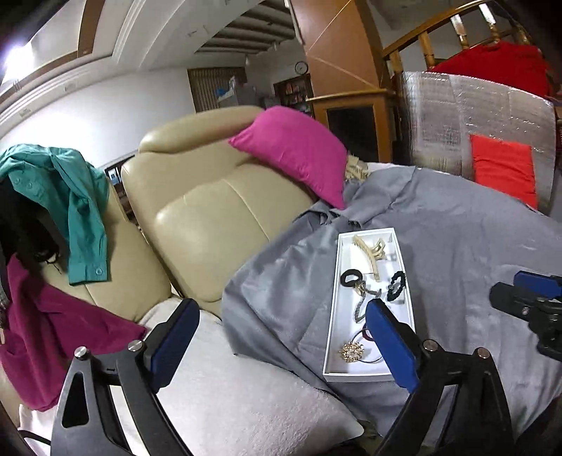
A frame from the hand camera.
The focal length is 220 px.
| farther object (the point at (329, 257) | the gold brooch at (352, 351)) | point at (329, 257) |
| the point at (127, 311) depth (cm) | 43.3 |
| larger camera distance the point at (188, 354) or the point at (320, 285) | point at (320, 285) |
